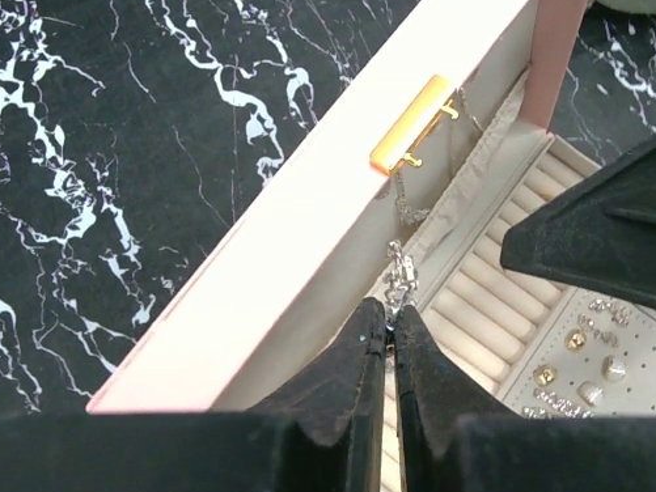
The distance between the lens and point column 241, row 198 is 41.2 centimetres.
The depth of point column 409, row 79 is 16.2 centimetres.
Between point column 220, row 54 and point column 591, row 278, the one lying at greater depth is point column 220, row 54.
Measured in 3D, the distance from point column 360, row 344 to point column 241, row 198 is 31.7 centimetres.
